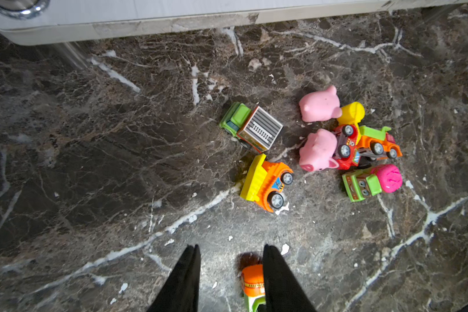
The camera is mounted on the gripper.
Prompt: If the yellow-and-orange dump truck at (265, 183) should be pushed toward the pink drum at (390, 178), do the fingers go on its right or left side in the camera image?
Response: Left.

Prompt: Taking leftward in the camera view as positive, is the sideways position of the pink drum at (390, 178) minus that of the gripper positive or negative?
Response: Negative.

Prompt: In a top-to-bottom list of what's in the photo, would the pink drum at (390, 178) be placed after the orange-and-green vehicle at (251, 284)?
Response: No.

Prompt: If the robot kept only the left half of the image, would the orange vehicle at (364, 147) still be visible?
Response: No.

